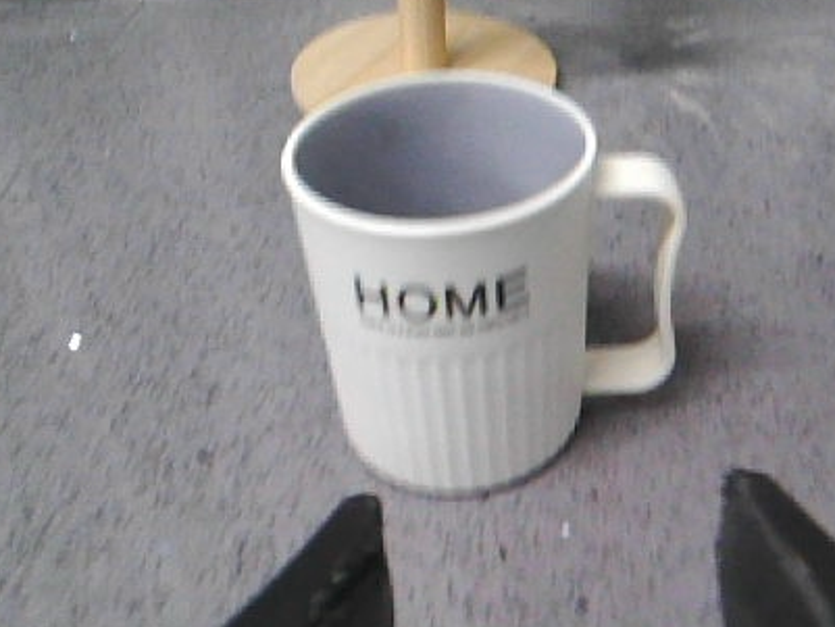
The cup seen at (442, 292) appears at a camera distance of 24.6 cm.
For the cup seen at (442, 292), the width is 10.1 cm.
